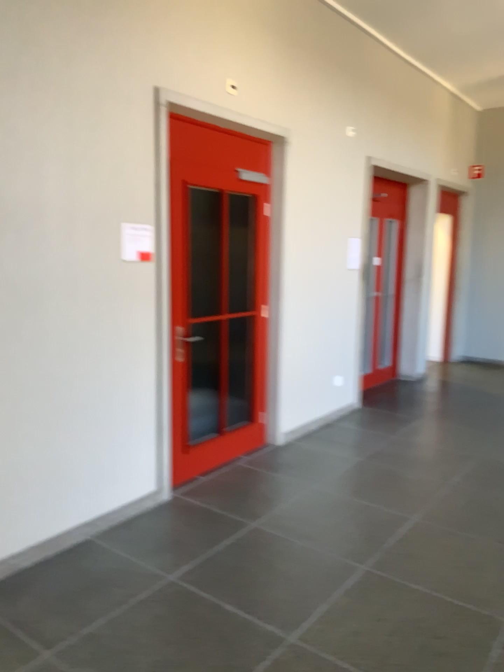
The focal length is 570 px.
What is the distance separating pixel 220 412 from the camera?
434 cm

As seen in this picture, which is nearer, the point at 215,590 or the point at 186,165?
the point at 215,590

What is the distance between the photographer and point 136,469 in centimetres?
339

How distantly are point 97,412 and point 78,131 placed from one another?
4.83 ft

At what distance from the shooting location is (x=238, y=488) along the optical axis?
3744 mm

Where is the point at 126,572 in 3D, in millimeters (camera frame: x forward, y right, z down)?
(2744, -606, 1182)

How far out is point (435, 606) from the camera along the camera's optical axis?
2.54m

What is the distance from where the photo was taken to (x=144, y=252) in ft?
10.7

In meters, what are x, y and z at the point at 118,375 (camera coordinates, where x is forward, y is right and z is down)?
(3.20, -0.75, 0.26)

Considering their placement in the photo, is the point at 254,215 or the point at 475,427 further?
the point at 475,427

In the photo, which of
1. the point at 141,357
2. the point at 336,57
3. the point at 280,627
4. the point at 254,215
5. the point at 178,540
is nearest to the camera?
the point at 280,627

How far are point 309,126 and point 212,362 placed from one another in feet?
6.67

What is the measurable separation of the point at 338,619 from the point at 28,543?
5.07 ft

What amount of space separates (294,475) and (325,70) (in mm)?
3260

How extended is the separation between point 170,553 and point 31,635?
78 cm

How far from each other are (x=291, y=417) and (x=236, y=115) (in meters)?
2.37

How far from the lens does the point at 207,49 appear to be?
3.53m

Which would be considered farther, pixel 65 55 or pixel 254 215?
pixel 254 215

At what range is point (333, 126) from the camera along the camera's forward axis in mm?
4836

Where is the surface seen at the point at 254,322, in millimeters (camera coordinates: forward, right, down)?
(4516, 30, -46)

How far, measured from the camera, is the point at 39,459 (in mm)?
2834

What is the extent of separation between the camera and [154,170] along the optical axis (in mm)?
3305

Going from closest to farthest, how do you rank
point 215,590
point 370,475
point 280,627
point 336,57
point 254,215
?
point 280,627 < point 215,590 < point 370,475 < point 254,215 < point 336,57
